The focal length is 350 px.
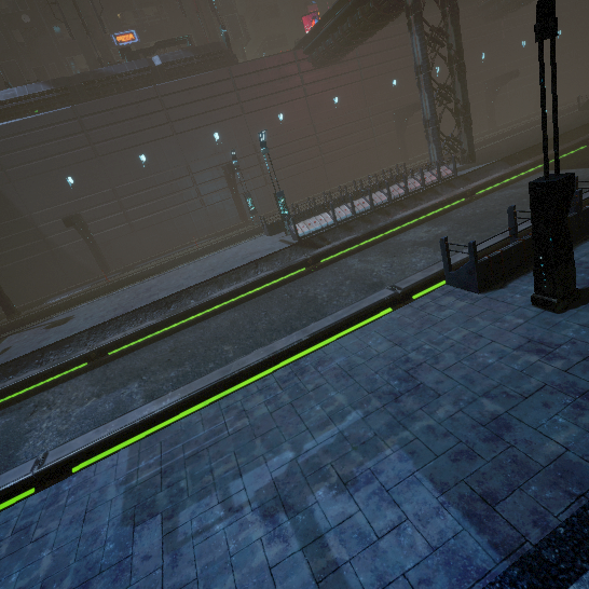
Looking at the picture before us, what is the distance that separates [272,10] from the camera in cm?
3970

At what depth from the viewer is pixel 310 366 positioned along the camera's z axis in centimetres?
750

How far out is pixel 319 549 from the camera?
411 cm

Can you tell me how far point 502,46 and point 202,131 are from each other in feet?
111

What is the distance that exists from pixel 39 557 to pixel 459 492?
604 centimetres

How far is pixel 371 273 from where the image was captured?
14.0 metres

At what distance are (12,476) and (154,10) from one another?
43.1m

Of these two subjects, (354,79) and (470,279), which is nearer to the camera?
(470,279)

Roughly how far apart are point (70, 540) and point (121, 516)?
0.77 m

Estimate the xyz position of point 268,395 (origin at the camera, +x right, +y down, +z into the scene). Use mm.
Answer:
(-531, 2032, 7039)

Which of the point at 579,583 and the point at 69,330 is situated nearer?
the point at 579,583

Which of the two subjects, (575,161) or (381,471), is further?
(575,161)

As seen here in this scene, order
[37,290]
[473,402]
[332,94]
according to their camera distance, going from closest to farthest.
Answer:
[473,402], [37,290], [332,94]

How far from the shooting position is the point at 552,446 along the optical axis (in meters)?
4.33

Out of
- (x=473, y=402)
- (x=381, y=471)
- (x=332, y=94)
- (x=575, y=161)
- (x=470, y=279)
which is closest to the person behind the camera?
(x=381, y=471)

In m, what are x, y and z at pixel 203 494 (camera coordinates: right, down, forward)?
(-1.38, 3.03, 5.33)

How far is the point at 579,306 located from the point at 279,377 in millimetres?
6004

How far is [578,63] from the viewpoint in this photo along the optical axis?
133ft

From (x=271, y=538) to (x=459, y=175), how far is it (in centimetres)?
2179

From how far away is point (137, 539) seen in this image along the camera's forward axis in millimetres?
4986

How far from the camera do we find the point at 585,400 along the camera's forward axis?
475 cm

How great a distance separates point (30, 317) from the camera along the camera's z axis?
21231 millimetres

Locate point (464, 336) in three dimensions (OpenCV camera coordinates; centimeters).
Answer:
(335, 81, 680)
